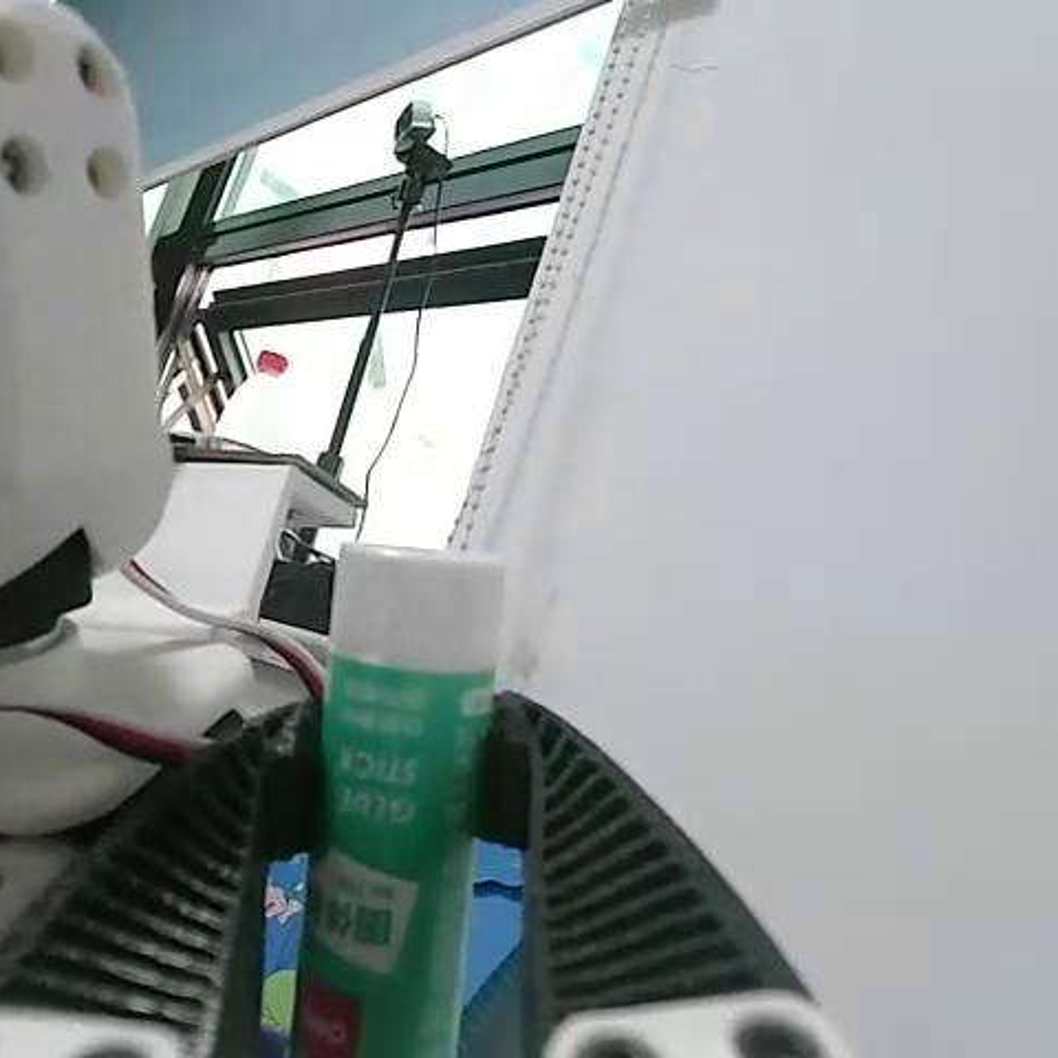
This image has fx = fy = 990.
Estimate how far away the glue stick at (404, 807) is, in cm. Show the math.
Actual size ≈ 1.8 cm
Edges: (324, 800), (474, 814)
Size in pixels = √((474 − 324)² + (814 − 800)²) = 151 px
Distance from the camera = focal length × actual size ÷ size in pixels = 990 × 1.8 ÷ 151 = 11.8 cm
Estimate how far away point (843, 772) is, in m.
0.470
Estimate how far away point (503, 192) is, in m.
1.037
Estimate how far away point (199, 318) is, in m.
1.589
